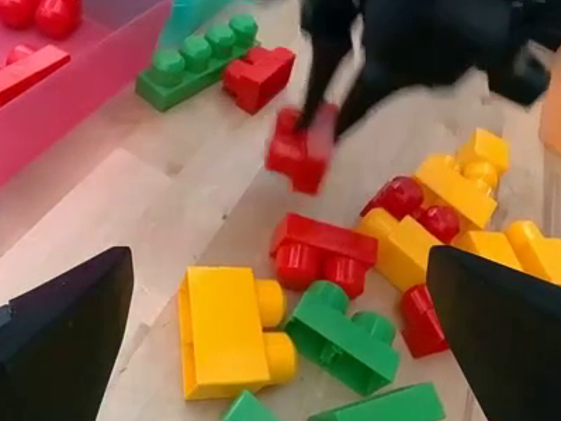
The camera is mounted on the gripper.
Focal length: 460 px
> First claim: the yellow block at (238,358) is closer to the camera than the long green block at (184,69). Second claim: the long green block at (184,69) is closer to the camera than the yellow block at (238,358). Which should be accepted, the second claim or the first claim?
The first claim.
> To close the gap between the long green block at (184,69) and the red block at (319,251) by moving only the long green block at (184,69), which way should the arm slide it in the image, right or left?
Right.
> If paper is unrolled rightward across the image from beyond both, which of the yellow block at (238,358) or the small green block at (340,342) vanishes under it first?
The yellow block.
> Sweeping upward from the bottom border of the picture, would the long green block at (184,69) be reached before the yellow block at (238,358)?
No.
> From the camera's perspective, if the gripper moves sideways to knock the red block at (319,251) aside, is the gripper side farthest from the red block at (319,251) its right or left?
Left.
> Seen from the reverse side of a transparent slide of this photo, which side of the small green block at (340,342) is the yellow block at (238,358) on: right or left?
Right.
